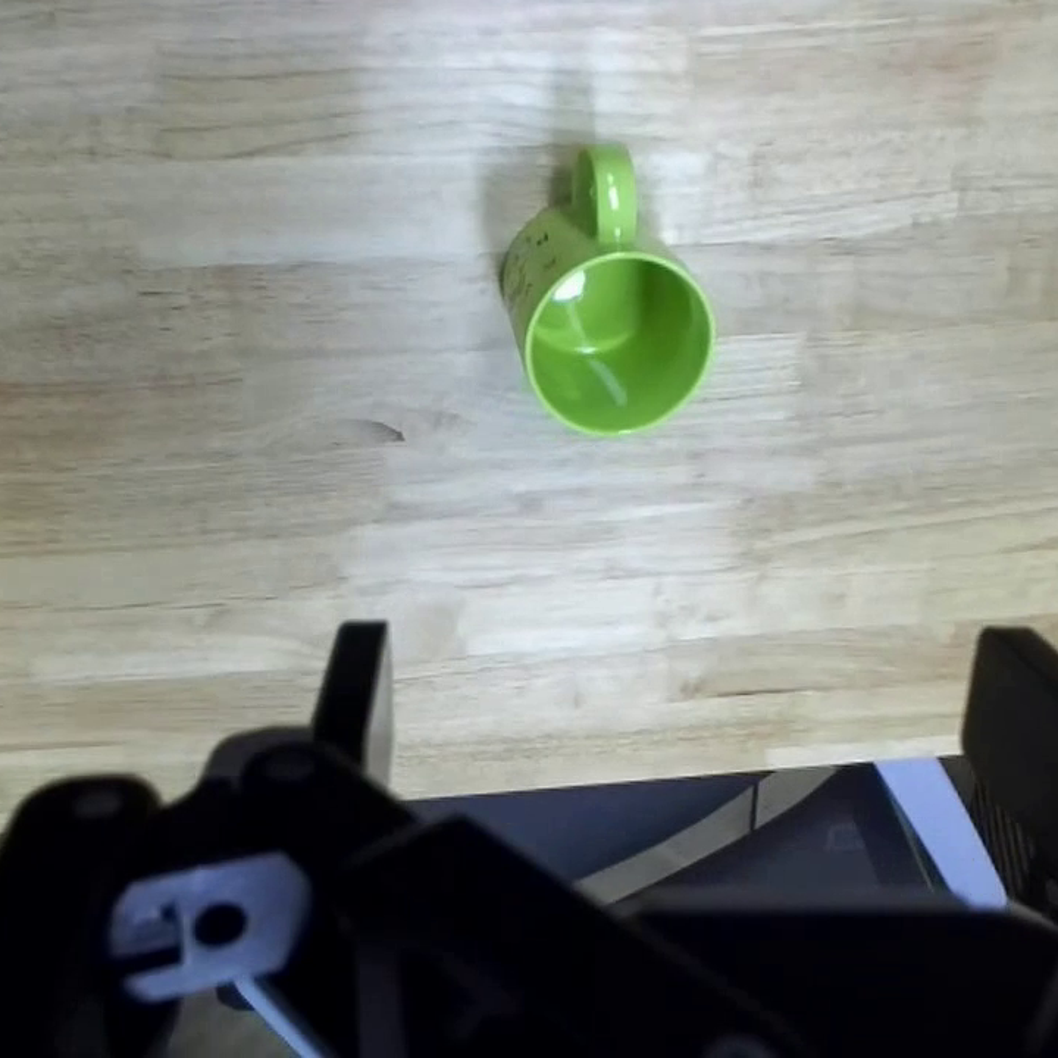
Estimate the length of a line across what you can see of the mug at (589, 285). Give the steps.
True span ≈ 12.0 cm
Endpoints: (547, 206), (661, 421)
Span in the image = √((661 − 547)² + (421 − 206)²) = 243 px
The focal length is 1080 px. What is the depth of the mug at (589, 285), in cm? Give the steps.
Depth = focal length × true span ÷ span in the image = 1080 × 12.0 ÷ 243 = 53.3 cm
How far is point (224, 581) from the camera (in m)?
0.63
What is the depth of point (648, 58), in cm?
50.1
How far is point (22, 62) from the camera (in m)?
0.48
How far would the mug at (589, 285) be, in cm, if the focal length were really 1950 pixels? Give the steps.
Depth = focal length × true span ÷ span in the image = 1950 × 12.0 ÷ 243 = 96.3 cm
